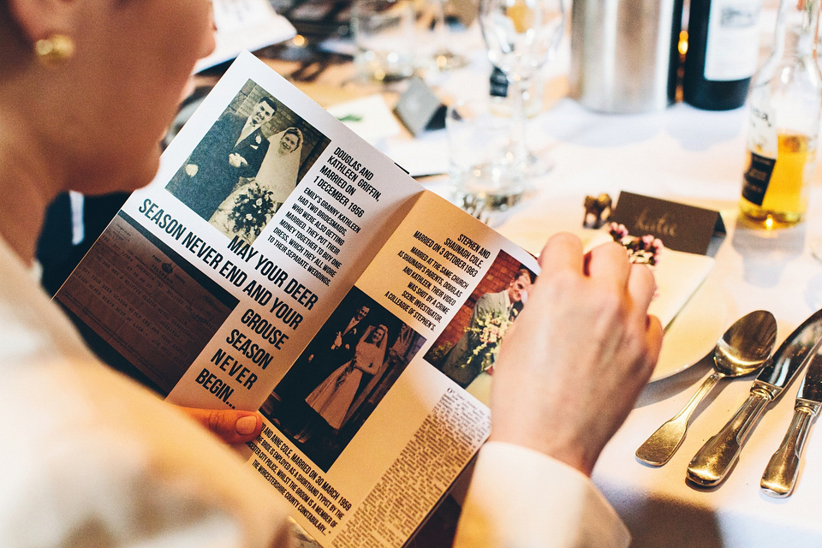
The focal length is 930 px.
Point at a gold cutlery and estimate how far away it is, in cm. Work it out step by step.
Pixel: (727, 363)
Opposite edges: (646, 462), (771, 315)
Span in the image = √((771 − 646)² + (462 − 315)²) = 193 px
Actual span ≈ 13.3 cm
Distance from the camera = focal length × actual span ÷ span in the image = 930 × 13.3 ÷ 193 = 64.1 cm
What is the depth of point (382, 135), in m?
1.008
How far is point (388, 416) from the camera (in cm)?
58.8
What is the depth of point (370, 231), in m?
0.618
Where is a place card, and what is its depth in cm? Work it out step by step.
Pixel: (669, 222)
Opposite edges: (614, 207), (723, 236)
Span in the image = √((723 − 614)² + (236 − 207)²) = 113 px
Actual span ≈ 9.6 cm
Distance from the camera = focal length × actual span ÷ span in the image = 930 × 9.6 ÷ 113 = 79.0 cm
